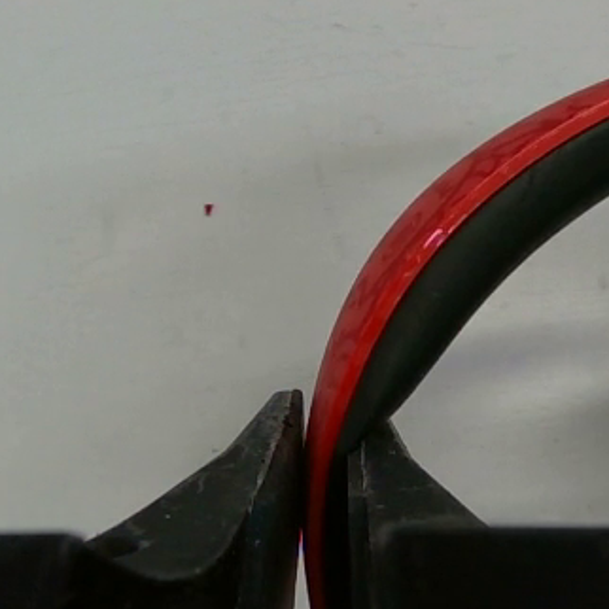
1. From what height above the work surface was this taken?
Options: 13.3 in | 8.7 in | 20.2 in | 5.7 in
13.3 in
